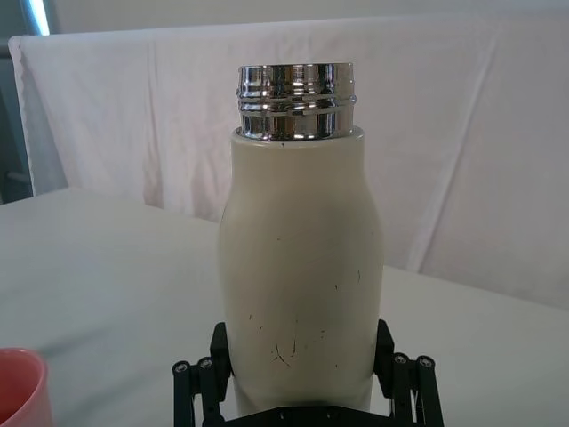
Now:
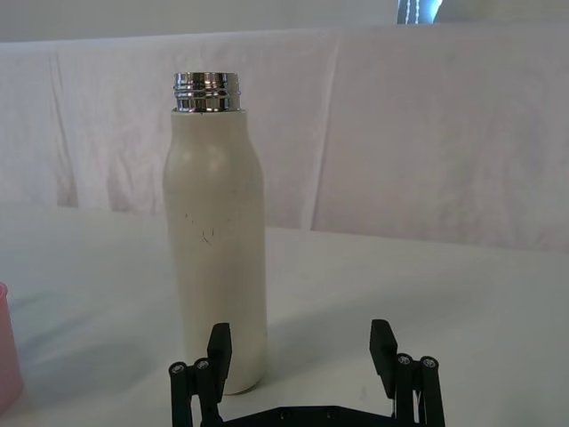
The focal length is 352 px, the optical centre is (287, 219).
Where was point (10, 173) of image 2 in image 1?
[104, 163]
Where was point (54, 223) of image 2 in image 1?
[136, 226]
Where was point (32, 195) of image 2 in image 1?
[122, 187]
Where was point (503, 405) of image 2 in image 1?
out of view
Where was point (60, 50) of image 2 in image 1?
[158, 39]
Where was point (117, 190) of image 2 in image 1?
[202, 192]
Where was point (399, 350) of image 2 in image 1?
out of view
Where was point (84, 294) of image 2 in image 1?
[151, 335]
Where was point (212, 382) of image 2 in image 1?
on the gripper
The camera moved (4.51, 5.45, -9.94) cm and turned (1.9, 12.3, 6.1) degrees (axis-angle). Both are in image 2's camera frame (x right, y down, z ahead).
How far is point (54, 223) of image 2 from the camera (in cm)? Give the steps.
In image 1: (136, 226)
Lens distortion: small
Without the rotation = (136, 226) rotated by (-1.9, -12.3, -6.1) degrees = (38, 262)
Shift in y = 262 - 223 = 39 px
Pixels from centre = 262 - 219 = 43 px
Depth = (focal length * move down - pixels from centre * move ahead) / shift = (352 * 5.45 - 43 * (-9.94)) / 39 = (1918.4 - (-427.42)) / 39 = 2345.82 / 39 = 60.1 cm
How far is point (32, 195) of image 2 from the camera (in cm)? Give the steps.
In image 1: (122, 187)
Lens distortion: small
Without the rotation = (122, 187) rotated by (-1.9, -12.3, -6.1) degrees = (16, 220)
Shift in y = 220 - 195 = 25 px
Pixels from centre = 220 - 219 = 1 px
Depth = (focal length * move down - pixels from centre * move ahead) / shift = (352 * 5.45 - 1 * (-9.94)) / 25 = (1918.4 - (-9.94)) / 25 = 1928.34 / 25 = 77.1 cm
